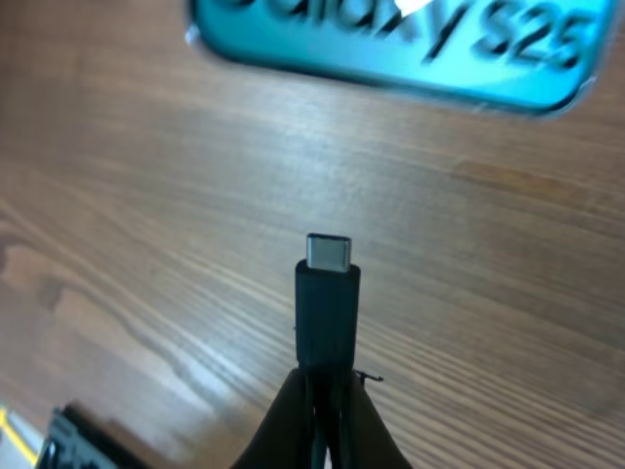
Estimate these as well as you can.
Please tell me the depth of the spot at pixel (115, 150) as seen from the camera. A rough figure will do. About 48 cm
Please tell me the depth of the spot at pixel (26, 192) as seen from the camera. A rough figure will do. About 55 cm
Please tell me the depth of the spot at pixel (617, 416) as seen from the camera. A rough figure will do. About 25 cm
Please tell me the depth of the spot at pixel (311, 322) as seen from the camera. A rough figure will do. About 9 cm
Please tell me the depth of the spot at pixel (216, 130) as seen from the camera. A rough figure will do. About 41 cm
